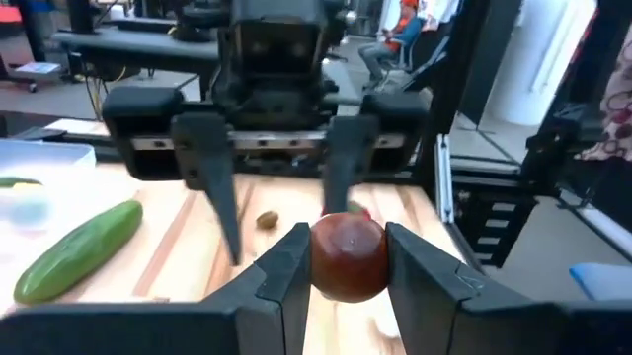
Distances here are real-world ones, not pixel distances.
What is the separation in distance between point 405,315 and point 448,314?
2.4cm

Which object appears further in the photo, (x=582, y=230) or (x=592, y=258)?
(x=582, y=230)

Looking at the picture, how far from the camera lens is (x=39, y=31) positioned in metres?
3.659

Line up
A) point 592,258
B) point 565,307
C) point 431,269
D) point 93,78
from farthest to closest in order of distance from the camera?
point 592,258, point 93,78, point 431,269, point 565,307

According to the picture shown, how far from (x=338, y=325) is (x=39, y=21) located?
5048mm

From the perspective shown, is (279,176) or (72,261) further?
(279,176)

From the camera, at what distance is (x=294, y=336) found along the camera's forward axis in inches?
2.81

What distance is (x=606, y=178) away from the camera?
234.4 centimetres

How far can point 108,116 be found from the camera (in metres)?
0.163

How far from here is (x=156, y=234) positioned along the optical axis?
0.417 meters

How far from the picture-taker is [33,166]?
49.1cm

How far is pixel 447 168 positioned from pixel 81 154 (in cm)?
58.2

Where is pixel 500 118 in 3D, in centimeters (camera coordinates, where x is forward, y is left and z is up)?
(399.7, -228.1, 77.8)

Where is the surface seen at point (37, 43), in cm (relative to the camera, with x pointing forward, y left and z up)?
(368.1, 327.3, 159.0)

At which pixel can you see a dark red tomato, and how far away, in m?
[348, 257], 0.094 m

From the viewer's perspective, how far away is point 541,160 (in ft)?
1.971

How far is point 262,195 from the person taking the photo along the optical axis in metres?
0.525

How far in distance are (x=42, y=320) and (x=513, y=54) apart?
4.547 m
